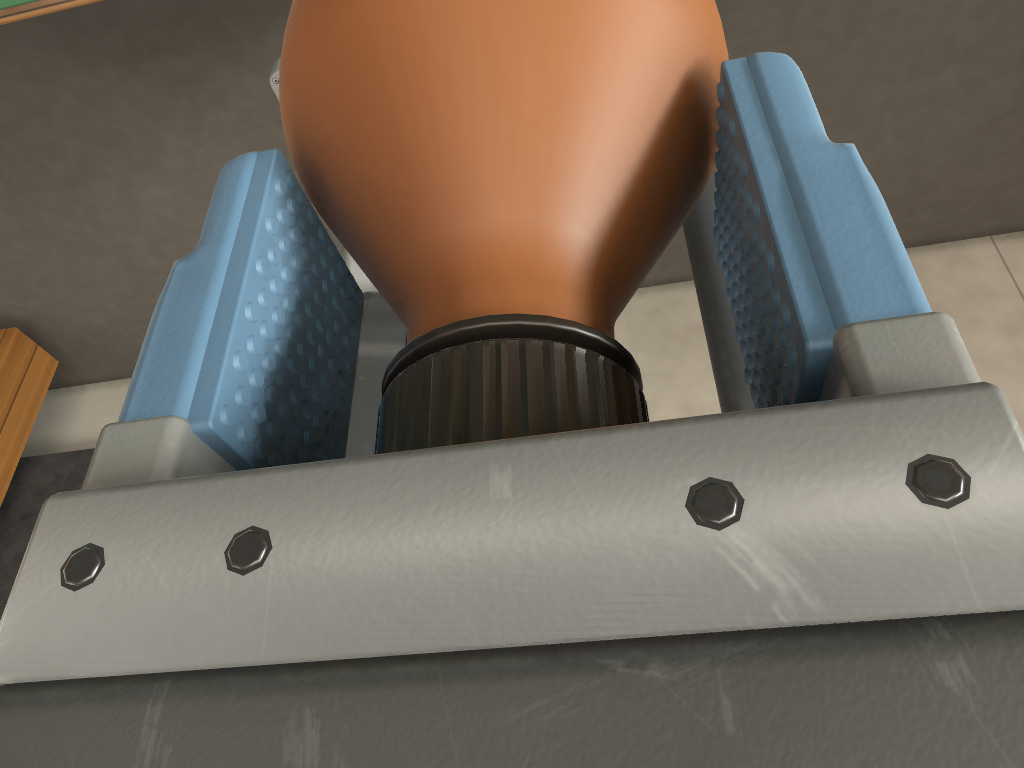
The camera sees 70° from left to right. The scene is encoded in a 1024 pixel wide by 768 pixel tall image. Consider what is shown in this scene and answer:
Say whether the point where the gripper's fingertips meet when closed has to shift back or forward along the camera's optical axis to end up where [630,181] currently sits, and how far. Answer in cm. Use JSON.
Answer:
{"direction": "back", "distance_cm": 2.3}

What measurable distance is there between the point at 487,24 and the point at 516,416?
0.178ft

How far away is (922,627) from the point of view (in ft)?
0.178

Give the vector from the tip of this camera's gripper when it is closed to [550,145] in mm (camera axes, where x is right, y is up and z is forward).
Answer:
(5, -1, -29)

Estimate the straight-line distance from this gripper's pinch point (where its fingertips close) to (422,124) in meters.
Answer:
0.030

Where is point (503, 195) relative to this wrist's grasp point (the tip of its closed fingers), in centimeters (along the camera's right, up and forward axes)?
(-0.1, -0.7, -3.0)

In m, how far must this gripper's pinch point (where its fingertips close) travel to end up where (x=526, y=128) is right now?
0.030

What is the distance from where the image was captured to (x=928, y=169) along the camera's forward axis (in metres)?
1.801

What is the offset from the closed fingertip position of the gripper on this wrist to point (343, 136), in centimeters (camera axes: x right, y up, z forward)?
(-2.5, 0.4, -1.9)

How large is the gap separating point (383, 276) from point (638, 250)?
0.126 ft

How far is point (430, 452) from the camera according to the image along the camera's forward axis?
72 mm

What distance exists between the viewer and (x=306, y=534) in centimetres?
6.9

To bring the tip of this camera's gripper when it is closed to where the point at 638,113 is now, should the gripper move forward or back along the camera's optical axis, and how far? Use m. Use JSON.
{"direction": "back", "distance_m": 0.024}

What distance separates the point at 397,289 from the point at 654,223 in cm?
4.0

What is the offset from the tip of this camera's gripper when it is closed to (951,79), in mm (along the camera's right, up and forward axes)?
(954, 629, 1471)

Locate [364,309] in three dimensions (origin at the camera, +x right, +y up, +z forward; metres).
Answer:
(-0.096, 0.048, 0.477)

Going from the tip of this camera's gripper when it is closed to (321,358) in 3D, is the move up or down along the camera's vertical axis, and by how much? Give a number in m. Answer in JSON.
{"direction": "down", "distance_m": 0.028}

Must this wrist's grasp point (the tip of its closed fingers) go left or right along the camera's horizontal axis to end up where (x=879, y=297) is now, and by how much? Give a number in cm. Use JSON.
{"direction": "right", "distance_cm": 3.9}

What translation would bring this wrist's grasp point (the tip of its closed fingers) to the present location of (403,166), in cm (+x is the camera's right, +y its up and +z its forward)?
(-1.5, -0.2, -2.6)

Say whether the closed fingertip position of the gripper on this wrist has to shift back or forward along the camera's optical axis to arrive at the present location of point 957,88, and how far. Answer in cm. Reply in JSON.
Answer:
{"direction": "forward", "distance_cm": 149.0}
